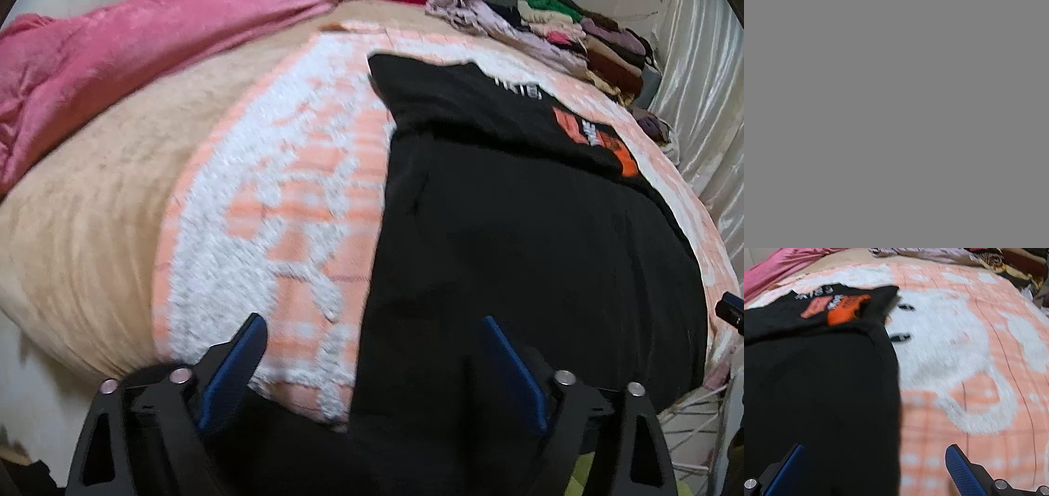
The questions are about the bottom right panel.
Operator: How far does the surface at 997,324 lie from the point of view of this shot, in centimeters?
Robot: 28.1 centimeters, roughly.
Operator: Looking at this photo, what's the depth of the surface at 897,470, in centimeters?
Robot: The depth is 13.0 centimeters.
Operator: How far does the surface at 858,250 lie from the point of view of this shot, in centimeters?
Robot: Looks like 115.5 centimeters.
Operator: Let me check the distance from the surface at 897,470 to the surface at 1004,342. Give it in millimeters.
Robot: Somewhere around 243 millimeters.
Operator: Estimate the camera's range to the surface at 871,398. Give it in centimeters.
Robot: Estimated at 16.3 centimeters.
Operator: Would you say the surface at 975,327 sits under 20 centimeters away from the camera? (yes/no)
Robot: No.
